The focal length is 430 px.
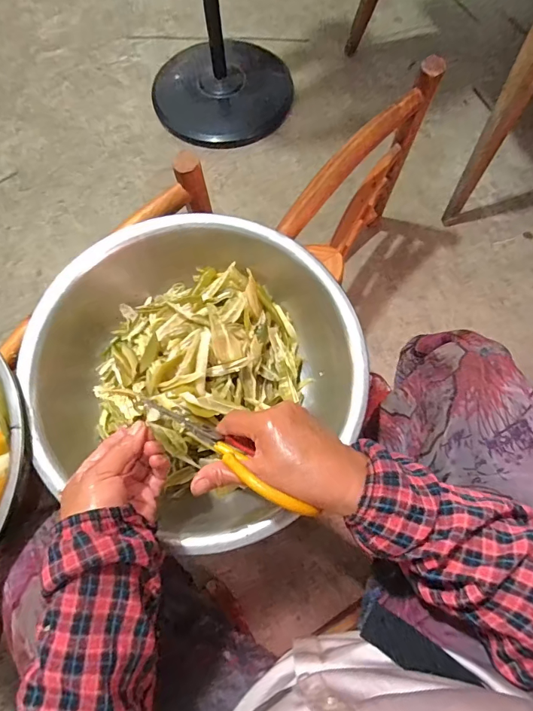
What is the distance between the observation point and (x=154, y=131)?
3.892ft

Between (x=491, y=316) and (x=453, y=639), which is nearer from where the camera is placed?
(x=453, y=639)

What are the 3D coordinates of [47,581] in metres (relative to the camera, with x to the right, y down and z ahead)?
(-0.147, 0.152, 0.287)

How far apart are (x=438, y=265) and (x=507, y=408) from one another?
2.396 feet

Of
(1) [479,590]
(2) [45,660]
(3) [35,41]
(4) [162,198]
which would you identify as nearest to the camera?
(2) [45,660]

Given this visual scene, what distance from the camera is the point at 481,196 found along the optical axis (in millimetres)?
1118

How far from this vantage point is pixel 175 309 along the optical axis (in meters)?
0.498

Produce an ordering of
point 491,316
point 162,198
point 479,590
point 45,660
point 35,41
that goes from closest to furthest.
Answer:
point 45,660 → point 479,590 → point 162,198 → point 491,316 → point 35,41

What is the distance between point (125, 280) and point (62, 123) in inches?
32.73

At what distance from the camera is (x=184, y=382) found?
1.514ft

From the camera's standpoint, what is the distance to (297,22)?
4.377ft

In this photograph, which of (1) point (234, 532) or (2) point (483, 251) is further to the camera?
(2) point (483, 251)

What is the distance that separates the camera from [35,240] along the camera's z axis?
1.076m

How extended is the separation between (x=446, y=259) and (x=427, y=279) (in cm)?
8.4

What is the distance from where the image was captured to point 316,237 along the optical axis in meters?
1.064

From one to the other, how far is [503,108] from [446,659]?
919 millimetres

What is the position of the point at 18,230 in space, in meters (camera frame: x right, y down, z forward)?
(-0.634, -0.318, 1.093)

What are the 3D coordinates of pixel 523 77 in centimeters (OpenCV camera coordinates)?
(45.9, -49.7, 76.4)

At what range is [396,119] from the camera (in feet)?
2.244

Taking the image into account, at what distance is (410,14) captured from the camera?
130.6cm

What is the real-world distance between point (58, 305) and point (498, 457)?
47.5cm

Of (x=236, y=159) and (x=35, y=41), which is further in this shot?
(x=35, y=41)

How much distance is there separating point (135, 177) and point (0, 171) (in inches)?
14.75
